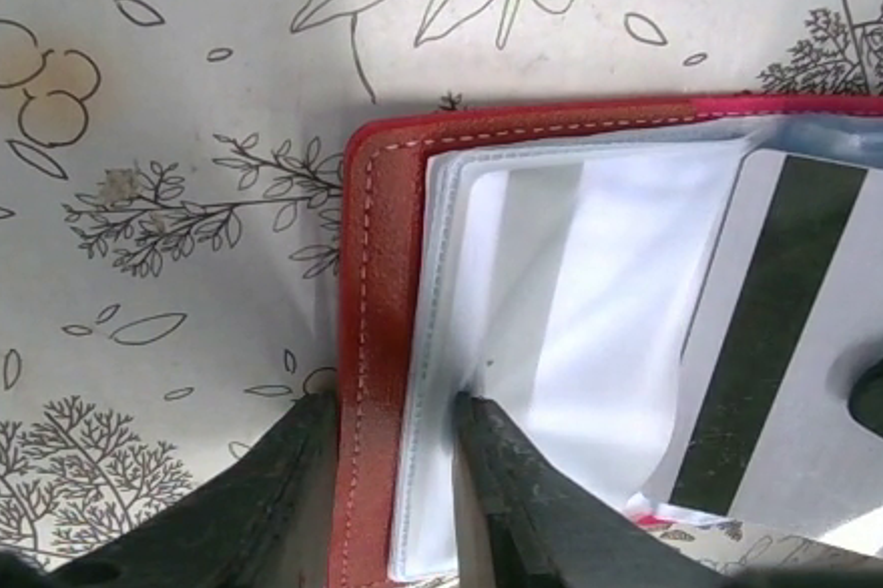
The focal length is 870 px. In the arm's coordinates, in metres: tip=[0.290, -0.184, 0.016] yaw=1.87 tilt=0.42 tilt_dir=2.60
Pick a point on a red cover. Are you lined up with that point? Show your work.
Red cover: at (360, 320)
Spot straight below the gripper: (398, 416)
Error right in the image: about -0.007 m
Error up in the image: about 0.023 m
Image right, in the arm's axes = (cos(yaw), sin(yaw)) = (cos(1.87), sin(1.87)) = (-0.295, 0.956)
Image up, in the arm's axes = (-sin(yaw), cos(yaw)) = (-0.956, -0.295)
Move = error right * image right + error up * image up = -0.007 * (-0.295, 0.956) + 0.023 * (-0.956, -0.295) = (-0.020, -0.013) m
New position = tip + move = (0.290, -0.184) + (-0.020, -0.013) = (0.270, -0.197) m
Length of the move = sqrt((-0.020)^2 + (-0.013)^2) = 0.024 m
Lined up (within 0.02 m)? 0.024 >= 0.02, so no
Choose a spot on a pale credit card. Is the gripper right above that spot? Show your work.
Pale credit card: at (881, 320)
Spot straight below the gripper: (398, 416)
Error right in the image: about 0.085 m
Error up in the image: about 0.012 m
Image right, in the arm's axes = (cos(yaw), sin(yaw)) = (cos(1.87), sin(1.87)) = (-0.295, 0.956)
Image up, in the arm's axes = (-sin(yaw), cos(yaw)) = (-0.956, -0.295)
Move = error right * image right + error up * image up = 0.085 * (-0.295, 0.956) + 0.012 * (-0.956, -0.295) = (-0.037, 0.078) m
New position = tip + move = (0.290, -0.184) + (-0.037, 0.078) = (0.253, -0.106) m
Length of the move = sqrt((-0.037)^2 + 0.078^2) = 0.086 m
Lined up (within 0.02 m)? 0.086 >= 0.02, so no
